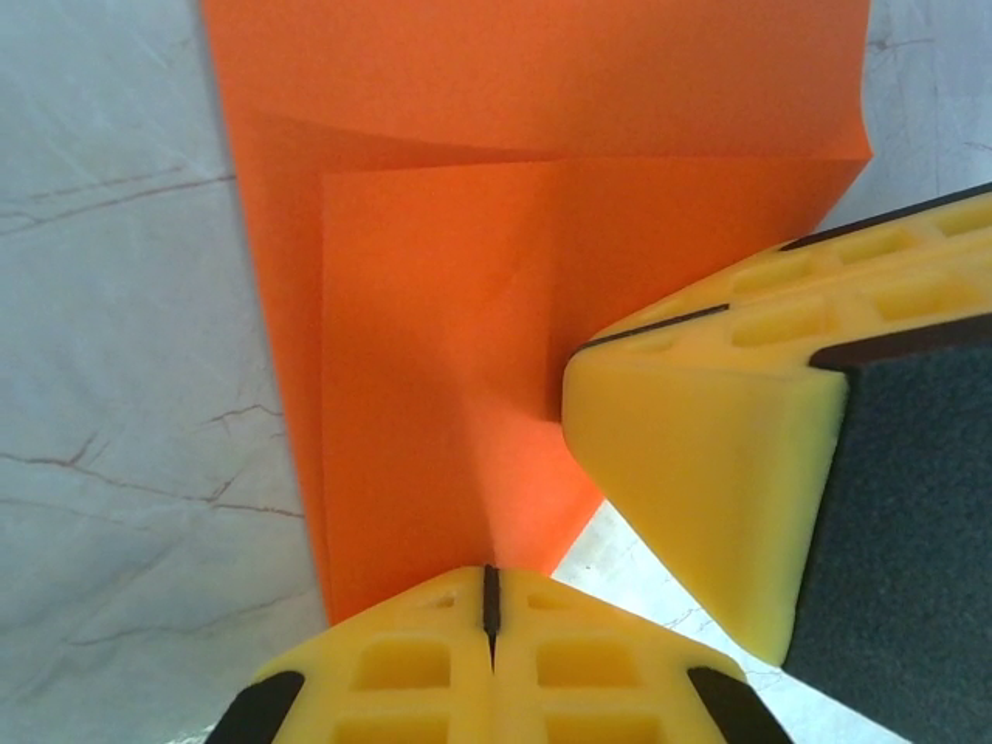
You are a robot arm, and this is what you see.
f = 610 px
- wrist-cam TCP alignment to the thin bright orange paper @ (x=476, y=179): left: 0.2 centimetres, then up: 6.1 centimetres
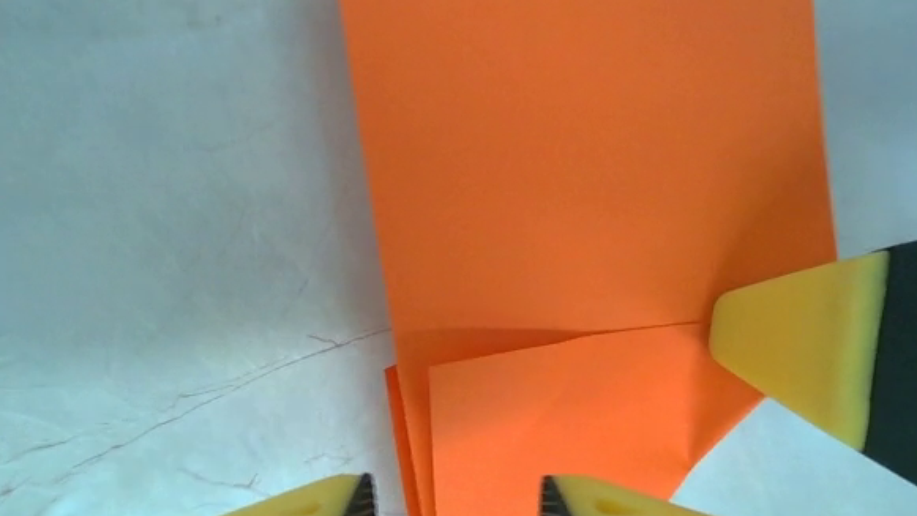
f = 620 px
- wrist-cam TCP alignment to the thin bright orange paper @ (x=584, y=67): right: 3.0 centimetres, then up: 5.2 centimetres
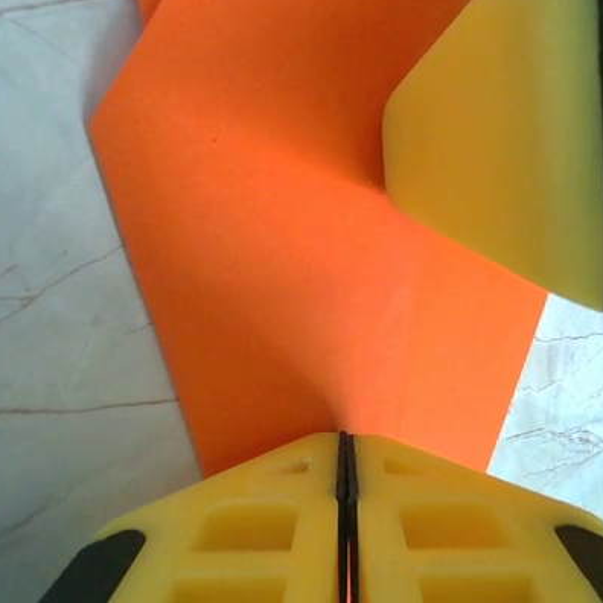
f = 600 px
- wrist-cam TCP alignment to the orange sheet @ (x=311, y=312): left: 0.5 centimetres, then up: 2.4 centimetres
